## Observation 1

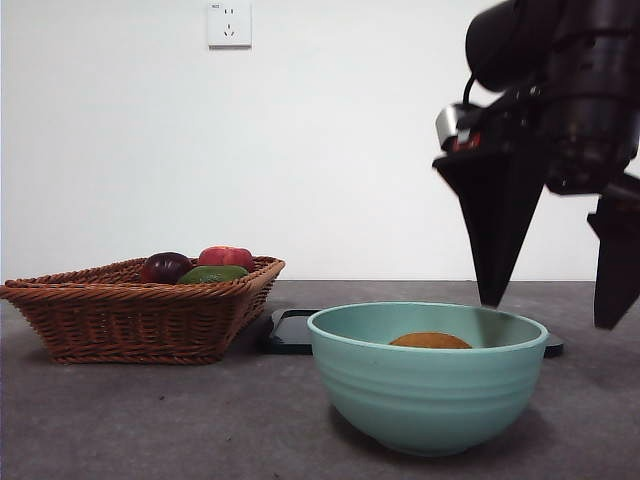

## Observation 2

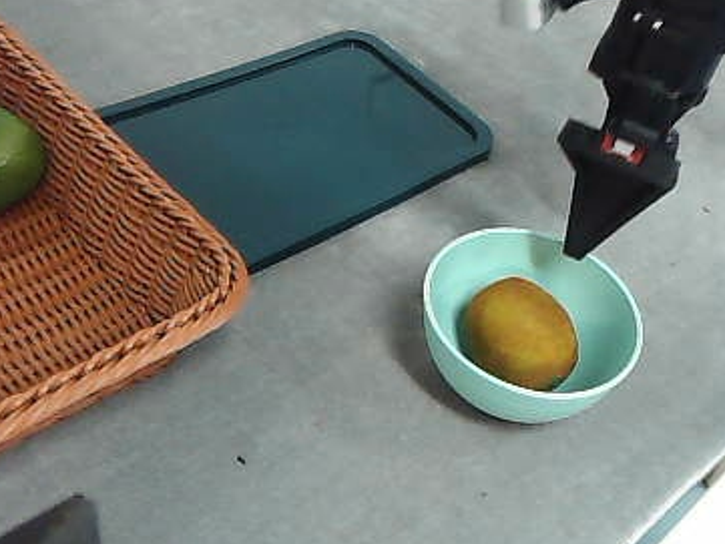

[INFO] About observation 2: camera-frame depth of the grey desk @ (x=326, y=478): 45 cm.
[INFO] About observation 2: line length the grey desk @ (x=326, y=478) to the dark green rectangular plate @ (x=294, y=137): 26 cm.
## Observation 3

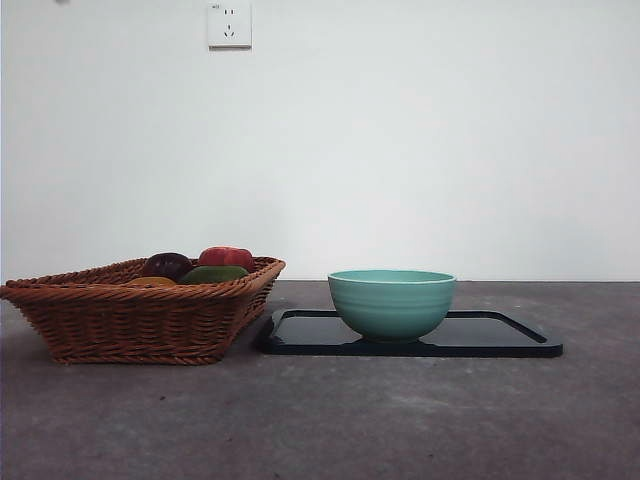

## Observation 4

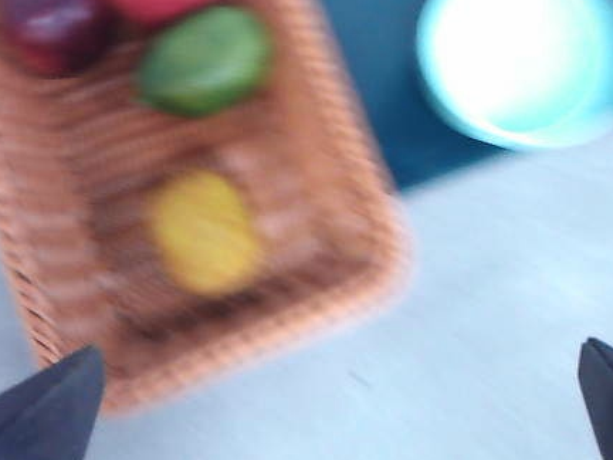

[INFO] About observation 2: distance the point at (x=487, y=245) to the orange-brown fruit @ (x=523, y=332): 6 cm.
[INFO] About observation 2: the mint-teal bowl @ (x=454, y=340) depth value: 51 cm.
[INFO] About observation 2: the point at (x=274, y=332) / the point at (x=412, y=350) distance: 8 cm.
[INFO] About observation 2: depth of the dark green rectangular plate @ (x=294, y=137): 62 cm.
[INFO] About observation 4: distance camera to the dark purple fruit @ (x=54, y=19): 36 cm.
